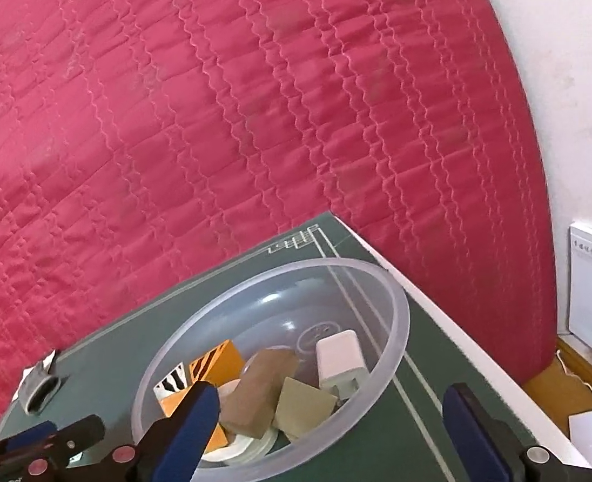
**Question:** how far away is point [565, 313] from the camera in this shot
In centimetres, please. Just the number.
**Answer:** 66.2

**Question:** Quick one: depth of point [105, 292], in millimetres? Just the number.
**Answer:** 549

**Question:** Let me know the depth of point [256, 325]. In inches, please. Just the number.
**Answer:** 12.0

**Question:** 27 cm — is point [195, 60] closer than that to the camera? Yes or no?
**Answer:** No.

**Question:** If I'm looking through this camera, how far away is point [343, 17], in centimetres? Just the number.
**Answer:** 47.4

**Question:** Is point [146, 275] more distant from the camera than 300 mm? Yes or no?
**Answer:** Yes.

